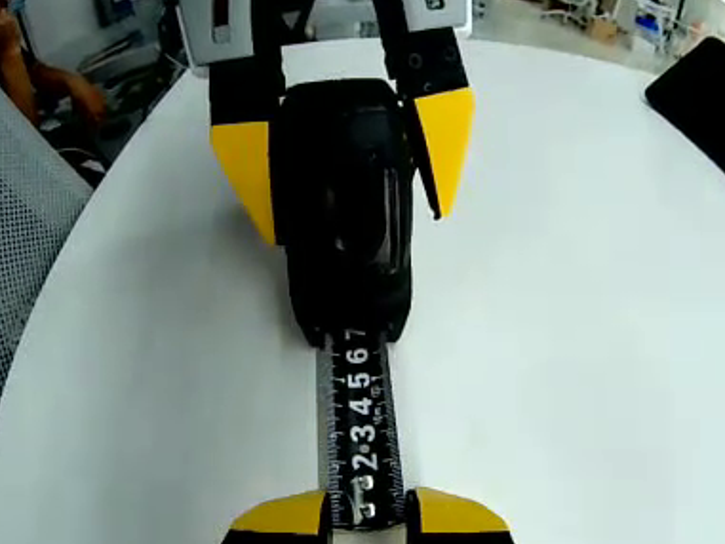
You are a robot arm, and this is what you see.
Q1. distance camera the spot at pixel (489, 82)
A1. roughly 35.4 cm

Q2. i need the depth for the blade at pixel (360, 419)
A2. roughly 13.0 cm

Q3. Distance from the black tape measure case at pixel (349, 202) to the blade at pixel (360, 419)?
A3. roughly 7.2 cm

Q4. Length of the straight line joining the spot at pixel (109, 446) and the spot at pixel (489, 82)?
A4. roughly 41.4 cm

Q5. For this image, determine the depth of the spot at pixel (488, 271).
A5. roughly 19.3 cm

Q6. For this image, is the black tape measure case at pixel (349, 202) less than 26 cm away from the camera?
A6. yes

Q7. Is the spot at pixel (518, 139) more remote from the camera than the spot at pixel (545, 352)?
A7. yes

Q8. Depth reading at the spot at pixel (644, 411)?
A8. roughly 13.7 cm

